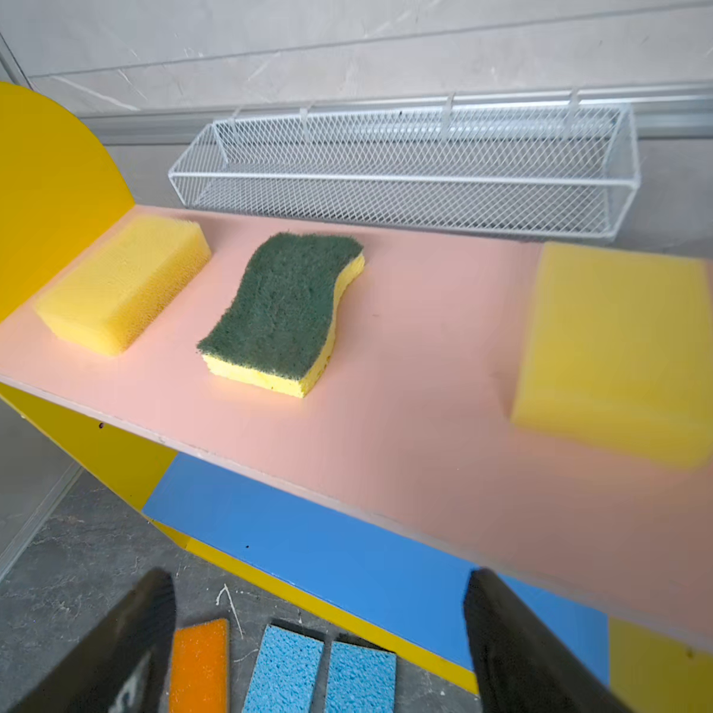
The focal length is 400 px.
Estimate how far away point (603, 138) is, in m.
0.35
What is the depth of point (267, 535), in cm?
44.2
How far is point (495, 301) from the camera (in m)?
0.24
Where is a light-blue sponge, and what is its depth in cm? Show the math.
Pixel: (363, 669)
Edge pixels: (328, 677), (395, 680)
Span in the image = √((395 − 328)² + (680 − 677)²) = 67 px
Real span ≈ 7.6 cm
Depth = focal length × real span ÷ span in the image = 400 × 7.6 ÷ 67 = 45.4 cm
